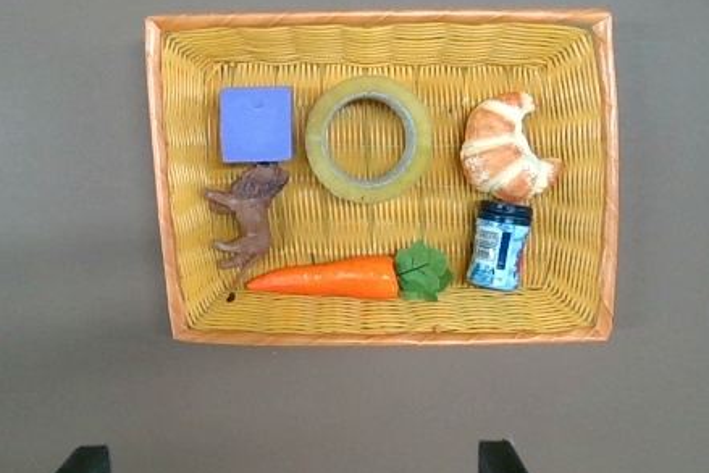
(1) depth of the yellow wicker tray
Round it.
Solution: 22 in
(2) How wide should I open the fingers to get around the tape? Round it.
Solution: 4 in
(3) If I'm looking through this camera, how far away is the tape? Round it.
Solution: 22 in
